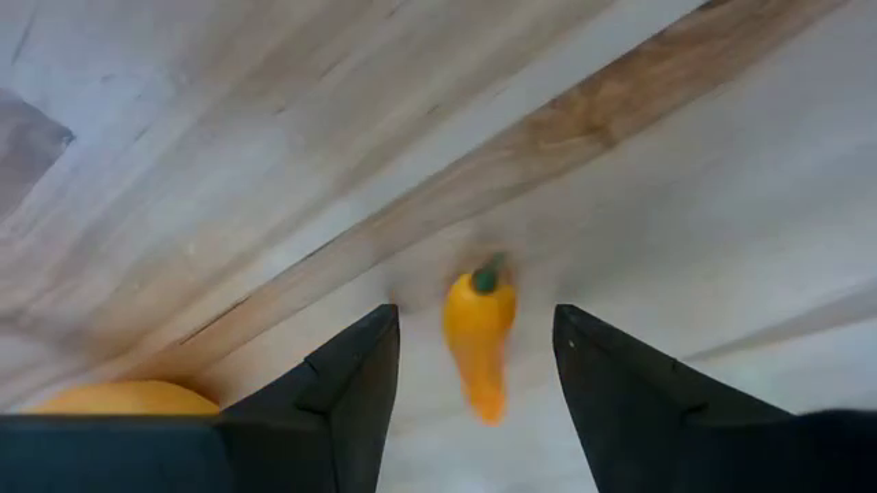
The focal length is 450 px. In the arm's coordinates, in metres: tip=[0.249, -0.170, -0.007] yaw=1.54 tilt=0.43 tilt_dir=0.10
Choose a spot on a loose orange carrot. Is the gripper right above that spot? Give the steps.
Loose orange carrot: pixel (478, 337)
Going straight down, the gripper lands at: (482, 324)
Offset right in the picture ≈ 0.000 m
Offset up in the picture ≈ -0.004 m
Picture right, in the arm's axes = (cos(yaw), sin(yaw)) = (cos(1.54), sin(1.54)) = (0.031, 1.000)
Picture up, in the arm's axes = (-sin(yaw), cos(yaw)) = (-1.000, 0.031)
Move = offset right × picture right + offset up × picture up = 0.000 × (0.031, 1.000) + (-0.004) × (-1.000, 0.031) = (0.004, 0.000) m
Target = tip + move = (0.249, -0.170) + (0.004, 0.000) = (0.253, -0.170) m
Length of the move = √(0.004² + 0.000²) = 0.004 m
Lined up (within 0.02 m)? 0.004 < 0.02, so yes
